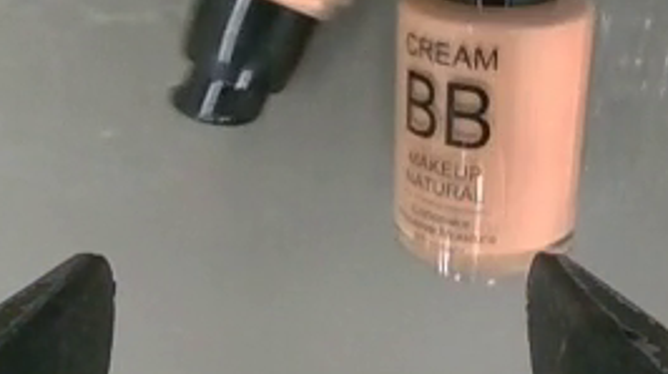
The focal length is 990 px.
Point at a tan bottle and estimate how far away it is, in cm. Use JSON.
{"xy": [498, 43], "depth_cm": 17.0}
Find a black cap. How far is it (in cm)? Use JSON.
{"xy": [247, 41], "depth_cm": 18.6}
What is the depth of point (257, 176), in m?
0.22
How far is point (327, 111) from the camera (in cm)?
21.5
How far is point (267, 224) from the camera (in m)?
0.23
